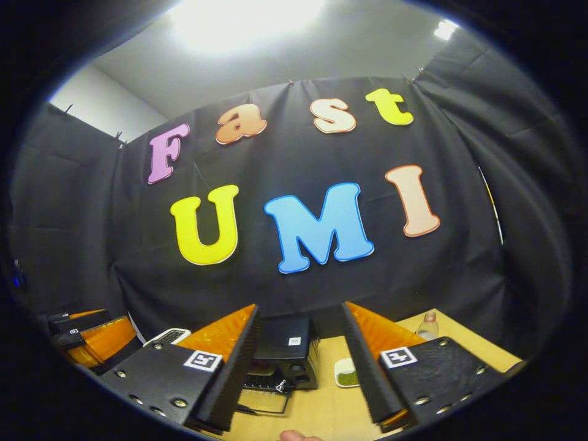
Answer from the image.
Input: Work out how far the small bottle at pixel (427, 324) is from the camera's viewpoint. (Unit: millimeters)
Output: Around 316 mm.
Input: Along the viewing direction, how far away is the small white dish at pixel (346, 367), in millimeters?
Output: Around 403 mm.
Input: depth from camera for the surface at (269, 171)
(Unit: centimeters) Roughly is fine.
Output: Around 70 cm.
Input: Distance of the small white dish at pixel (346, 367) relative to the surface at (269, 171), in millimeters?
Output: Around 791 mm.
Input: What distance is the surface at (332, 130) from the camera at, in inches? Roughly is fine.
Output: Around 28 in.
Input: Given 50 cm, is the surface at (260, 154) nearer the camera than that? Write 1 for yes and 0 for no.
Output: 0
